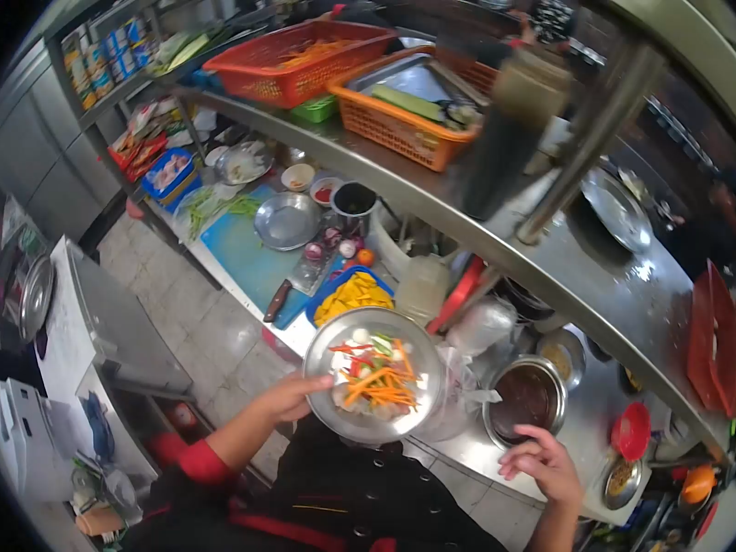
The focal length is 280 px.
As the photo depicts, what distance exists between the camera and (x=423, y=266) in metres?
0.58

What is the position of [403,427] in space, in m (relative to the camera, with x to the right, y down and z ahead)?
(0.050, 0.225, 0.375)

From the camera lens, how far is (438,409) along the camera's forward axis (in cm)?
56.9

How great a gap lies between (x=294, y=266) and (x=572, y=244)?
26.74 inches

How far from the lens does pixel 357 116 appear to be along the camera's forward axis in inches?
13.95

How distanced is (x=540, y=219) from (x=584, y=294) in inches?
5.02

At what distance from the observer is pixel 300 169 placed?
0.90 meters

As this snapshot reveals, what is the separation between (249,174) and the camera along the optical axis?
87.8cm

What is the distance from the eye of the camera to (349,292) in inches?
28.74

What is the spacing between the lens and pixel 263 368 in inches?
59.38

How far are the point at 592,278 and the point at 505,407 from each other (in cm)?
46.4

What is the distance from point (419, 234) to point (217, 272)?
0.61 meters

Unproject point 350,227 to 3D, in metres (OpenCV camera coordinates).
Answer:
(-0.053, -0.140, 0.820)

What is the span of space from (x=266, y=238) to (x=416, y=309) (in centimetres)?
47.5

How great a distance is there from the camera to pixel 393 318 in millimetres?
424

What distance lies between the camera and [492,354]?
2.375 feet

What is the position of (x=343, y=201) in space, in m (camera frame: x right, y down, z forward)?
(-0.075, -0.223, 0.829)

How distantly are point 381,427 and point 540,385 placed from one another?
53.6 centimetres
